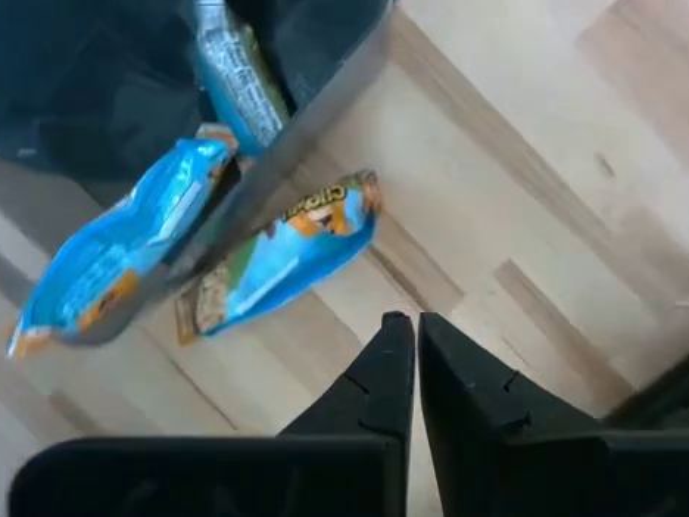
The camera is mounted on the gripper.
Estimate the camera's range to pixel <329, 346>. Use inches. The camera is 10.4 inches from pixel <329, 346>.
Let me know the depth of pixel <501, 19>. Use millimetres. Estimated at 216 millimetres.
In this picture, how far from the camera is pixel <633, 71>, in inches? About 8.2 inches from the camera.
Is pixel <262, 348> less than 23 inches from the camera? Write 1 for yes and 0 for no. 1
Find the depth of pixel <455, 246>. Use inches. Depth: 9.4 inches.
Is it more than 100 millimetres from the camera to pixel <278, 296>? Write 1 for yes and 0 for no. 1
